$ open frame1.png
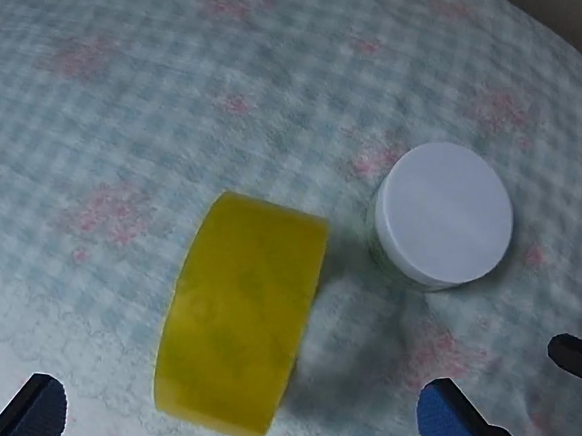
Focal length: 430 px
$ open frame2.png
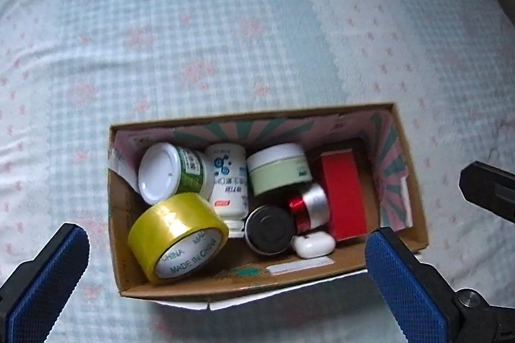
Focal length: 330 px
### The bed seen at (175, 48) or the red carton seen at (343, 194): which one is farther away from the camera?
bed

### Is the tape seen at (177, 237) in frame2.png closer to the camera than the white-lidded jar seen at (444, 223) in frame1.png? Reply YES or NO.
NO

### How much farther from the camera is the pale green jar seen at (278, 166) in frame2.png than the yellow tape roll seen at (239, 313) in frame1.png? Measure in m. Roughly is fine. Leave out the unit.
0.24

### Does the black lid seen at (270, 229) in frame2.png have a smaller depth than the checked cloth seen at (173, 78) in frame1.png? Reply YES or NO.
NO

